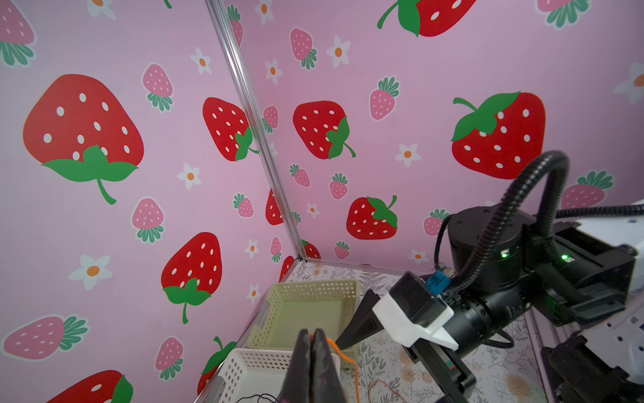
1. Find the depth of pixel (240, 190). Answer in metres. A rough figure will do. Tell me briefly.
The camera is 0.75 meters from pixel (240, 190).
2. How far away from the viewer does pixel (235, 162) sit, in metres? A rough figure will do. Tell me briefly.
Maybe 0.72 meters.
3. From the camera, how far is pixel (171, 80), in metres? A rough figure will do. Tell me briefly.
Maybe 0.55 meters.
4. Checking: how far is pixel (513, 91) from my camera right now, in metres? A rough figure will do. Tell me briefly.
About 0.45 meters.
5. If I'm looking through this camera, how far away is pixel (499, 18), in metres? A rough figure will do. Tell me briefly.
The depth is 0.41 meters.
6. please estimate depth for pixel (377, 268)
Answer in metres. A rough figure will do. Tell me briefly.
Approximately 0.85 meters.
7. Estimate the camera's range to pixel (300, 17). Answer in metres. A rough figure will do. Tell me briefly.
Approximately 0.56 meters.
